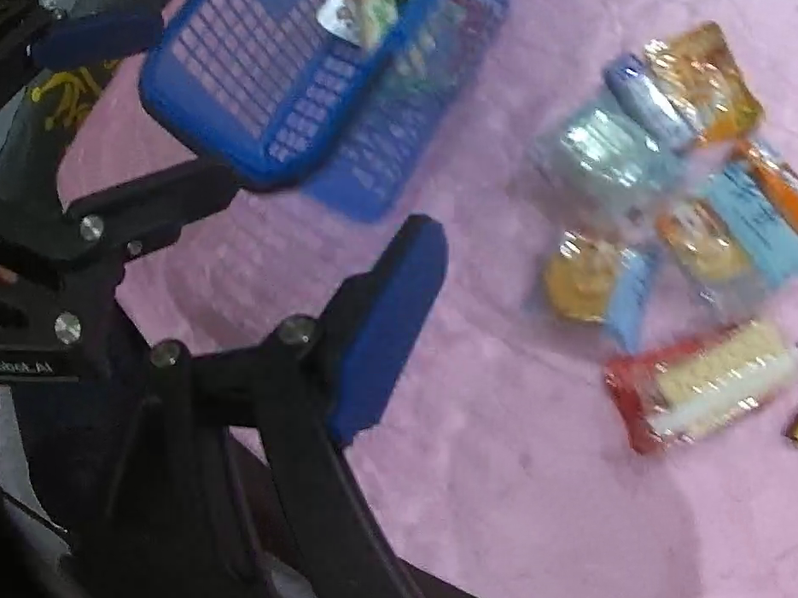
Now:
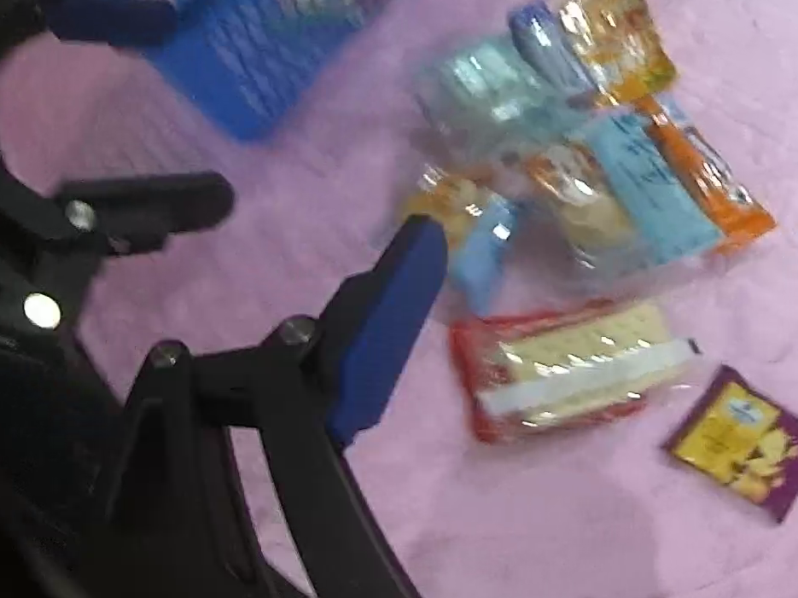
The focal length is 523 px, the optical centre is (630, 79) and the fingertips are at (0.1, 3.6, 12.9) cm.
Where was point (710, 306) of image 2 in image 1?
out of view
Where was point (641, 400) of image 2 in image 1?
[764, 400]
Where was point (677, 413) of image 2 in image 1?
[794, 405]
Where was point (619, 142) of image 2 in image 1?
[729, 190]
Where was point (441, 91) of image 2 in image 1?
[564, 161]
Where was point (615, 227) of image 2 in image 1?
[736, 266]
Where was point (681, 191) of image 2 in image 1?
[785, 226]
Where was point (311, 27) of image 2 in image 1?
[412, 97]
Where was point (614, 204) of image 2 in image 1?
[734, 247]
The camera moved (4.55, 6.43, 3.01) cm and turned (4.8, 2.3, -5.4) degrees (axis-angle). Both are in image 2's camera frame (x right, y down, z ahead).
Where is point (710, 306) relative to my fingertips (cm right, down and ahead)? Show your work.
In image 1: out of view, so can't triangulate
Estimated depth ~ 25.4 cm
Right of the camera ~ 4.2 cm
Down from the camera ~ 11.9 cm
Offset = (right, down, depth) - fingertips = (4.2, 11.9, 25.4) - (0.1, 3.6, 12.9) = (4.1, 8.3, 12.5) cm
Between the fingers? no
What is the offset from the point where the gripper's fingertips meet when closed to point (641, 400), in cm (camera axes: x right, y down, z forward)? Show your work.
In image 1: (764, 400)
Lens distortion: too large to triangulate
Estimated depth ~ 21.1 cm
Right of the camera ~ 0.5 cm
Down from the camera ~ 15.0 cm
Offset = (right, down, depth) - fingertips = (0.5, 15.0, 21.1) - (0.1, 3.6, 12.9) = (0.4, 11.4, 8.2) cm
Between the fingers? no
